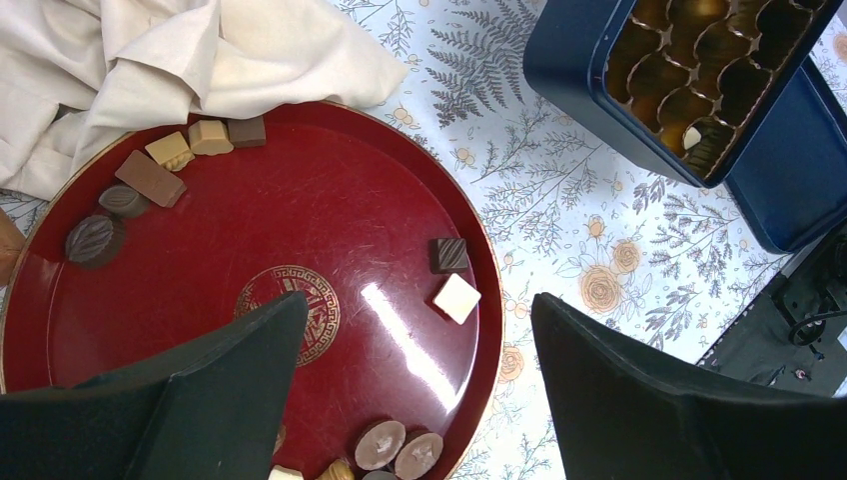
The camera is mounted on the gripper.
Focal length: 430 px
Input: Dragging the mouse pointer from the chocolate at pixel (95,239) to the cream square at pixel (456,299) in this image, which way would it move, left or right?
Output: Right.
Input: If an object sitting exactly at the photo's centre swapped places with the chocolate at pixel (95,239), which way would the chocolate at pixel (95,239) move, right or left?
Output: Right.
